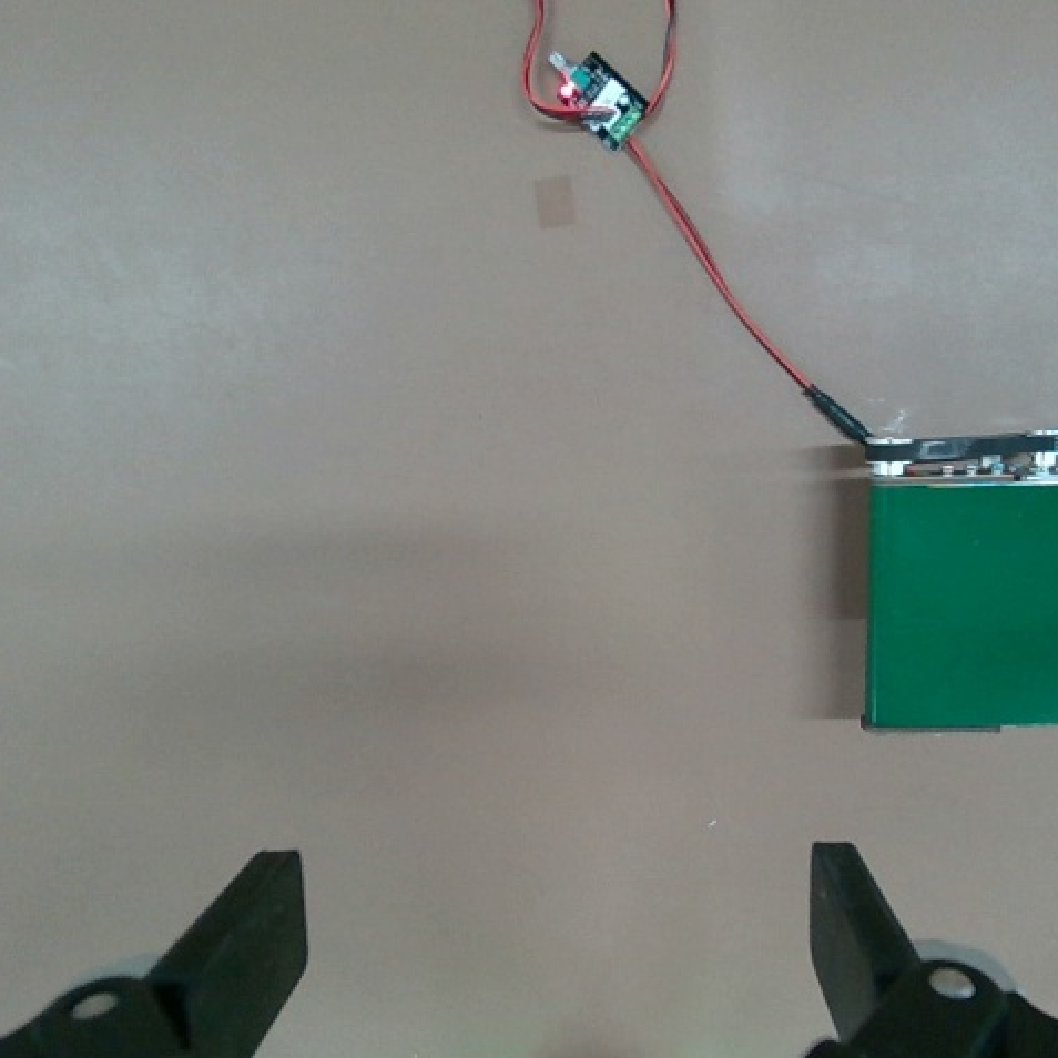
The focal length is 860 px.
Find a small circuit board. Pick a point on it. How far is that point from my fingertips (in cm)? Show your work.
Where the fingertips would meet: pixel (562, 867), depth ≈ 16.4 cm
Small circuit board: pixel (593, 87), depth ≈ 52.3 cm
Forward = object depth − fingertip depth = 52.3 − 16.4 = 35.9 cm
Right of the fingertips ≈ -0.4 cm
Down from the fingertips ≈ -34.1 cm
Total distance = √(forward² + right² + down²) = √(35.9² + (-0.4)² + (-34.1)²) = 49.5 cm
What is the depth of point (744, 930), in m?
0.637
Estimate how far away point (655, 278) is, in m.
0.550
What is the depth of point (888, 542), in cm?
50.7
